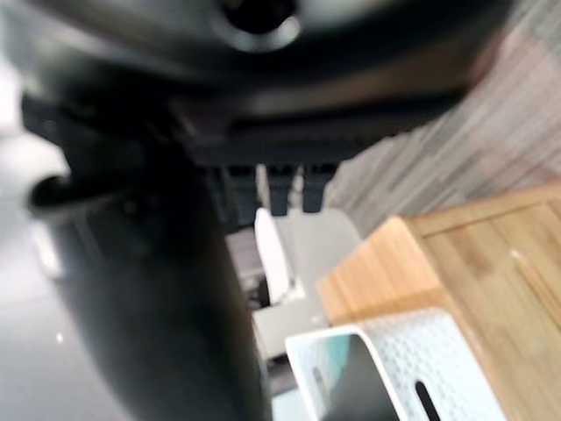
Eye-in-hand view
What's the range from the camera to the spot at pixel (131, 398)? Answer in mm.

About 78mm from the camera.

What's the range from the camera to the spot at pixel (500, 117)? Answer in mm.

About 668mm from the camera.

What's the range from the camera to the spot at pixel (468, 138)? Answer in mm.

About 762mm from the camera.

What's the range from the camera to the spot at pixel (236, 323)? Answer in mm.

About 85mm from the camera.

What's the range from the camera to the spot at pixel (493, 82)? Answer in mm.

About 665mm from the camera.

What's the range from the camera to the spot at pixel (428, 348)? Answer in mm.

About 327mm from the camera.

